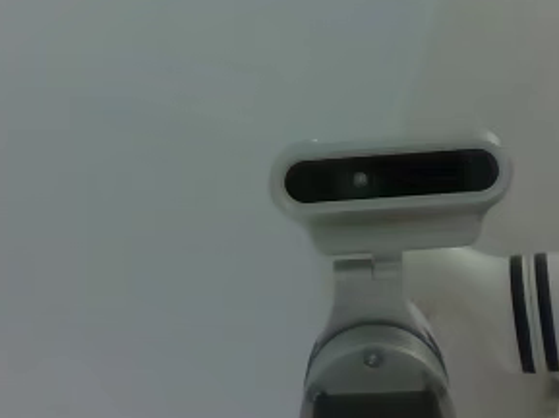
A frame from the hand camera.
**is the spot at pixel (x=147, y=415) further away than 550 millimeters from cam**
Yes.

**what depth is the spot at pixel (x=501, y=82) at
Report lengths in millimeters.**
1528 millimeters.

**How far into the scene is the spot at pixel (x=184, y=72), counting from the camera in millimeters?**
867 millimeters.

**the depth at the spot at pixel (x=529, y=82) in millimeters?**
1521 millimeters.

